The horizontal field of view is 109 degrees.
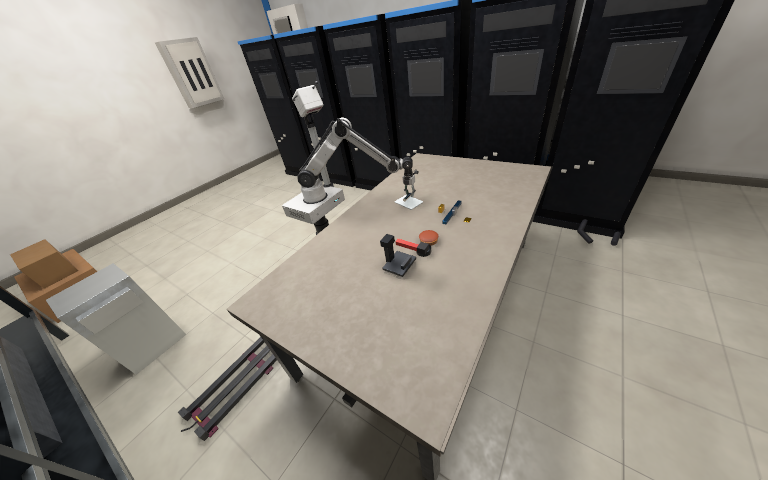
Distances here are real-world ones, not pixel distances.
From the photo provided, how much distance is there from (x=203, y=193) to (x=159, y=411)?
3844mm

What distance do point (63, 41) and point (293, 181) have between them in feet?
9.746

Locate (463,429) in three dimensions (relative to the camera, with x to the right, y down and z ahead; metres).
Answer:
(0.456, 1.086, 1.584)

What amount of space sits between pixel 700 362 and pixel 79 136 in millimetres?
6452

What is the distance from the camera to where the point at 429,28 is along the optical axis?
2.454 meters

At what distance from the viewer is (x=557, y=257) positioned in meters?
2.531

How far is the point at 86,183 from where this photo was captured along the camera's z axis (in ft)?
12.079

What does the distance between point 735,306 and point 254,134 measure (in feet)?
21.704

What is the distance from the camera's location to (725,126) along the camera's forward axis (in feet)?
9.412

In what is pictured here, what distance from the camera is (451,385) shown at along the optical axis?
3.346ft

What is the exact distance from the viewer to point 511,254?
151.2 centimetres

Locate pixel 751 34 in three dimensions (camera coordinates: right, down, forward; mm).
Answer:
(3292, -1841, 2476)

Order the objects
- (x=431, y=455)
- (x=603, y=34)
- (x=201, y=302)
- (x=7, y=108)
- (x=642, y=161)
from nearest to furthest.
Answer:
1. (x=431, y=455)
2. (x=603, y=34)
3. (x=642, y=161)
4. (x=201, y=302)
5. (x=7, y=108)

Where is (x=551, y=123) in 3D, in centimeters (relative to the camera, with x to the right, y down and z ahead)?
(159.6, -111.0, 263.3)

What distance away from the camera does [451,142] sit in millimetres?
2960

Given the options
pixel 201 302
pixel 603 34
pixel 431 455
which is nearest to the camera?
pixel 431 455

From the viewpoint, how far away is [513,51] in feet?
7.314

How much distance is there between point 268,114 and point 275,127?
202 mm

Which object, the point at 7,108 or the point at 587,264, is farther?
the point at 7,108

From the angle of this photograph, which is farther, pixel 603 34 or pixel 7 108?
pixel 7 108

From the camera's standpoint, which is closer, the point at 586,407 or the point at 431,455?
the point at 431,455

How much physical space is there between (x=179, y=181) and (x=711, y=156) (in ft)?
23.469

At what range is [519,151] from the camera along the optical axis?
2647 mm
